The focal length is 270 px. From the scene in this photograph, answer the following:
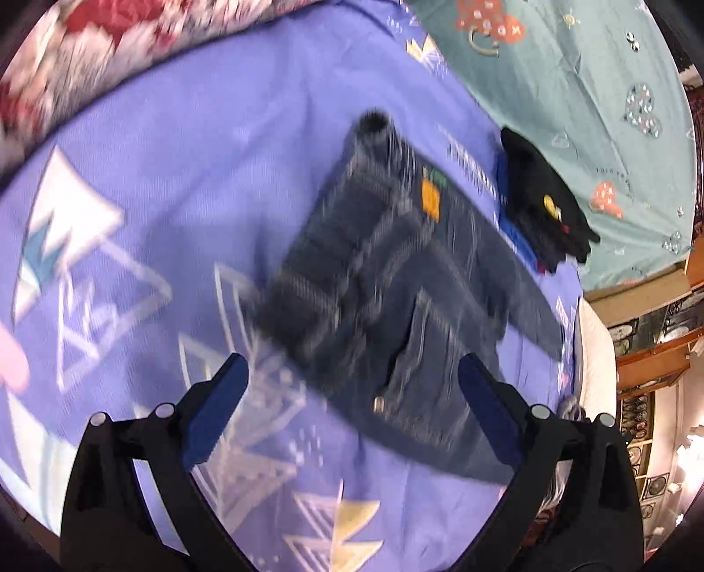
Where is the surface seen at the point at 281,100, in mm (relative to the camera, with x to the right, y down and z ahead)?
(-67, -172, 212)

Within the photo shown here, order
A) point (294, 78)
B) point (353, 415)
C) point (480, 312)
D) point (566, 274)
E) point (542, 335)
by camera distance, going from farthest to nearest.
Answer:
point (566, 274) → point (542, 335) → point (480, 312) → point (294, 78) → point (353, 415)

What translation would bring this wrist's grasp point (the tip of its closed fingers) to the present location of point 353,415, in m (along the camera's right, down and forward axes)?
(0.001, 0.064, 0.049)

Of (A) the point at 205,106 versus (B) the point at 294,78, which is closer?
(A) the point at 205,106

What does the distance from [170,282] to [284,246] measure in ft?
0.276

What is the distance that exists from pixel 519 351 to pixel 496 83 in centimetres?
55.0

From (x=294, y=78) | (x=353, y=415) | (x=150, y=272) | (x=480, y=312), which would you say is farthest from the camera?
(x=480, y=312)

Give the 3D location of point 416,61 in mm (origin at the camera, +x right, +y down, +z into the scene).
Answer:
(113, -385, 353)

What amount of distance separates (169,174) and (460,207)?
12.80 inches

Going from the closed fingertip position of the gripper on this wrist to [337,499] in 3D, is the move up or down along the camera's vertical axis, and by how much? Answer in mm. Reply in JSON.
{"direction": "down", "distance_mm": 125}

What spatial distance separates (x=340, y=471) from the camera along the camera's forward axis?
6.32 inches

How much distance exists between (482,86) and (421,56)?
167 millimetres

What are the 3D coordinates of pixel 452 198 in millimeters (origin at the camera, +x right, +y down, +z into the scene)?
(131, -106, 324)

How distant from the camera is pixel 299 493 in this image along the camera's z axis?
5.40 inches

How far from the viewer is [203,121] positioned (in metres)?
0.161

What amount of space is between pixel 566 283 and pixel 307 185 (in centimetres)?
84.7

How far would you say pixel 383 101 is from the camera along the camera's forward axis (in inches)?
11.48

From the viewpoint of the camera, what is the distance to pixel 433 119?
0.342m

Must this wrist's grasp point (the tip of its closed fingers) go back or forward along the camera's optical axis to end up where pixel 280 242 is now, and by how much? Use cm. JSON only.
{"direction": "forward", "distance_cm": 5.7}

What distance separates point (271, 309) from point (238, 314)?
0.021m

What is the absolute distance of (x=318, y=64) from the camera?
24.8cm

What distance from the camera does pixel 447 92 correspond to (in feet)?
1.292

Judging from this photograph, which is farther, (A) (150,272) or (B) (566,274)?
(B) (566,274)

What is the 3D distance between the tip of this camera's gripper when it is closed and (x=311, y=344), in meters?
0.049

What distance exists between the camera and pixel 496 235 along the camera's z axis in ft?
1.224

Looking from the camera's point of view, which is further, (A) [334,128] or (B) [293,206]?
(A) [334,128]

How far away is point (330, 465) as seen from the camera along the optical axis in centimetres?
15.8
